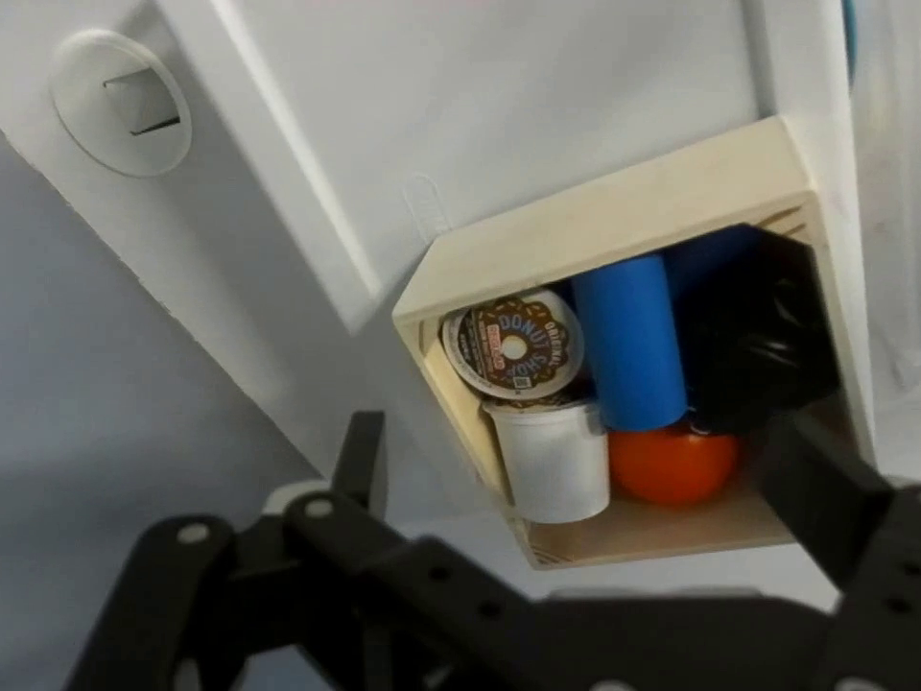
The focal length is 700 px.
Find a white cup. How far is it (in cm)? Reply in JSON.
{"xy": [554, 465], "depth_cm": 25.2}
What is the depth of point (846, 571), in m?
0.129
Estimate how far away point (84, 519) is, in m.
0.377
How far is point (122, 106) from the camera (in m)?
0.380
